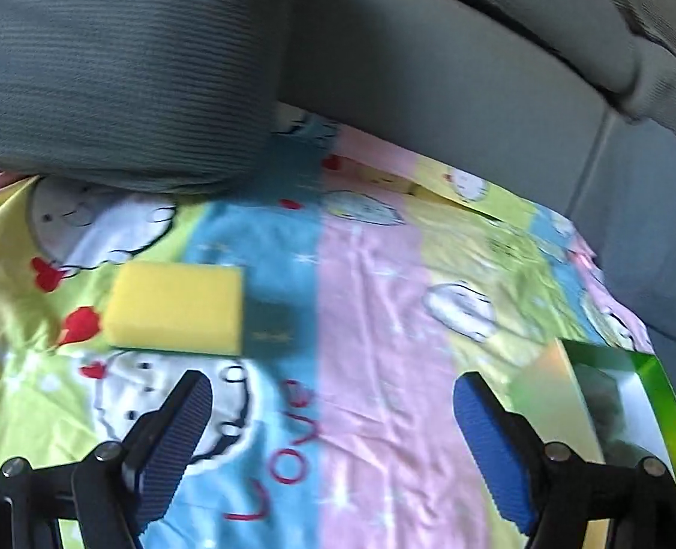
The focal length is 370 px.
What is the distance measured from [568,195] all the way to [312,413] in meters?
0.65

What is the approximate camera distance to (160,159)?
0.29m

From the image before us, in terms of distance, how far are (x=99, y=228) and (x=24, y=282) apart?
102 mm

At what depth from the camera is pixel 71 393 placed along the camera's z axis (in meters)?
0.17

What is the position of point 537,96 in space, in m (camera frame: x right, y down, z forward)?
(0.338, -0.302, 0.504)

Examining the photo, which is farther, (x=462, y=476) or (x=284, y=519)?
(x=462, y=476)

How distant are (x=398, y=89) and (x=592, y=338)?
17.53 inches

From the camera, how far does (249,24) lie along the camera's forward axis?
0.28m

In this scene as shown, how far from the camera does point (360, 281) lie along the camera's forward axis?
0.34 metres

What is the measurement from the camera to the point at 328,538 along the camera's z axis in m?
0.17

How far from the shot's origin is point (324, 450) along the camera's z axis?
0.694 ft

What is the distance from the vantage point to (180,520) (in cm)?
15.2

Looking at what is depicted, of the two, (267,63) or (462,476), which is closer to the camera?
(462,476)

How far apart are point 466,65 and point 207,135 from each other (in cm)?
40.7

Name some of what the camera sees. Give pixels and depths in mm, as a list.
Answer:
- grey cushion (67, 39): 204 mm
- grey sofa (457, 86): 488 mm
- striped cartoon-print sheet (366, 308): 318 mm

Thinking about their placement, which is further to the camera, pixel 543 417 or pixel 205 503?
pixel 543 417

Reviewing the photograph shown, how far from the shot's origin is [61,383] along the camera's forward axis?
0.572 feet

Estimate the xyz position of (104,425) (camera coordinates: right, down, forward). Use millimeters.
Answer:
(-136, 87, 170)
